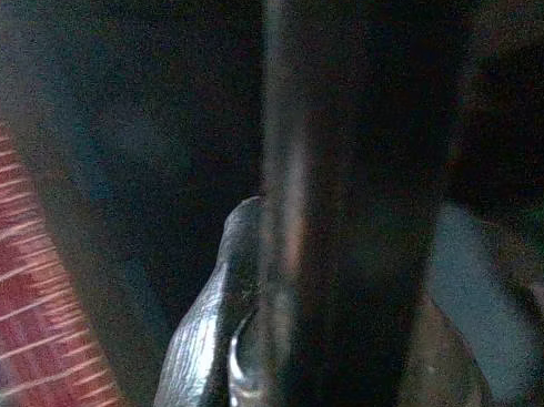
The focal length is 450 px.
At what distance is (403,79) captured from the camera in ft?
0.184

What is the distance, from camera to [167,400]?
6.0 centimetres

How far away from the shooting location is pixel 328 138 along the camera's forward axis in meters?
0.058

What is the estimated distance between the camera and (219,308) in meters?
0.064

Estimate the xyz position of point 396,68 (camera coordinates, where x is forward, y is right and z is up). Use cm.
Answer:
(5.6, 1.5, 1.7)

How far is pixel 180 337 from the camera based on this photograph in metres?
0.066

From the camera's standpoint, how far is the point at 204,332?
63 mm

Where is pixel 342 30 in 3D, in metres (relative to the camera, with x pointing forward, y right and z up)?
(0.055, 0.009, 0.021)

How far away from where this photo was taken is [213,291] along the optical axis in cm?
6.8

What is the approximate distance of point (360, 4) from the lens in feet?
0.179

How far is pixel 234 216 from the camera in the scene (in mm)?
86

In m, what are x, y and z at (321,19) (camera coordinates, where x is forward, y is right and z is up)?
(0.056, 0.006, 0.023)
